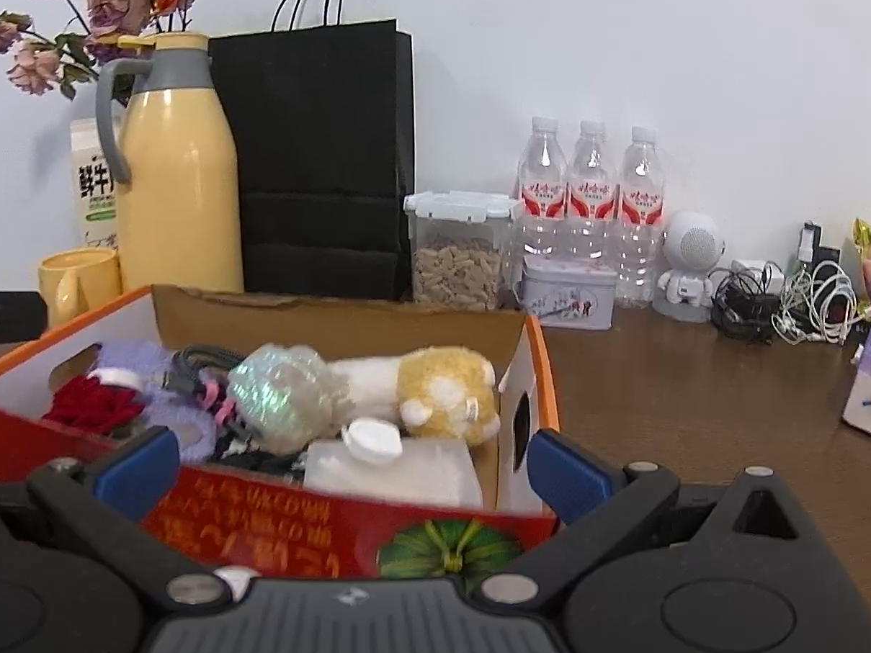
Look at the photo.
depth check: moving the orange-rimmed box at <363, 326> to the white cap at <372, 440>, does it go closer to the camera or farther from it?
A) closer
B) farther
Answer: A
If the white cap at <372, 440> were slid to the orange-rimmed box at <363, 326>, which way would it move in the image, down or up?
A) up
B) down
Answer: A
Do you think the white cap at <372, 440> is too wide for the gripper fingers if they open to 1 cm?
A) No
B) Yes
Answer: B
